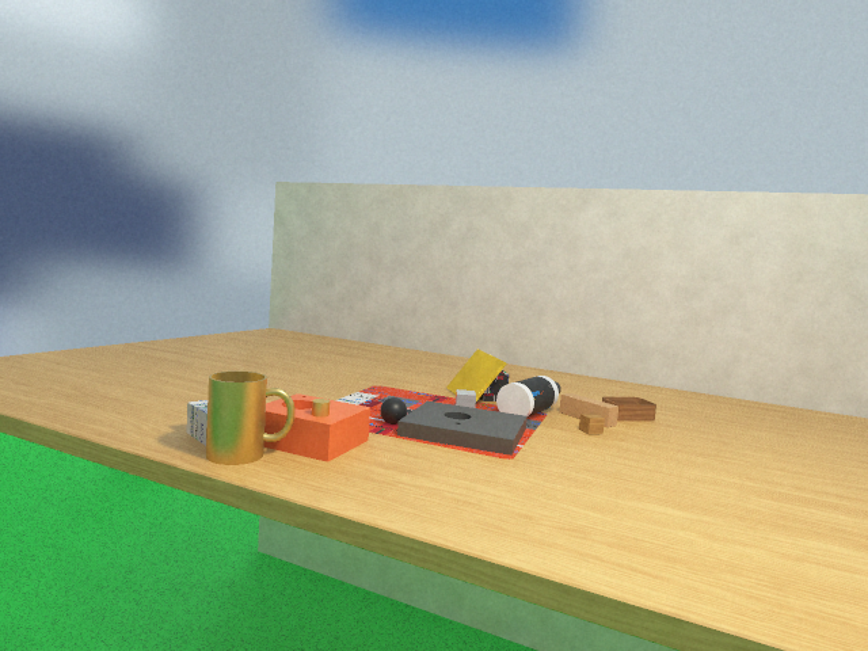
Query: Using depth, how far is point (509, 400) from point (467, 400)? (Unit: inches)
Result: ~2.9 inches.
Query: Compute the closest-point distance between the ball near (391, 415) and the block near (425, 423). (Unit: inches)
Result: ~0.3 inches.
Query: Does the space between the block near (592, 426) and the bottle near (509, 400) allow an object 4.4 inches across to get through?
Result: No.
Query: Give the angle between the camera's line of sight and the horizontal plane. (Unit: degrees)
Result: ~6 degrees.
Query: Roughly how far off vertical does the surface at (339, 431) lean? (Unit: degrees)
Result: ~0 degrees.
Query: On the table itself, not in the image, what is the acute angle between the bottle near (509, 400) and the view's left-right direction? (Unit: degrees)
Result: ~55 degrees.
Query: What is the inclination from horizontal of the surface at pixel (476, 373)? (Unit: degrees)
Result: ~54 degrees.
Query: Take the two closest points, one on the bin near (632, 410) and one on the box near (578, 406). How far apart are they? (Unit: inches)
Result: ~1.3 inches.
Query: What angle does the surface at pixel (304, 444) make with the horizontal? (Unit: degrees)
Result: ~90 degrees.
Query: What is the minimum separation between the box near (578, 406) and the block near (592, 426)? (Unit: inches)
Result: ~1.3 inches.
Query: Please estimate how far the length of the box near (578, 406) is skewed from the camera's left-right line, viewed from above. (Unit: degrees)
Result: ~51 degrees.
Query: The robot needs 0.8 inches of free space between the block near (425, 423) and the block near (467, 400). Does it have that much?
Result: Yes.
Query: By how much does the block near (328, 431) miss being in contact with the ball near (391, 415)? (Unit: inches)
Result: ~3.0 inches.
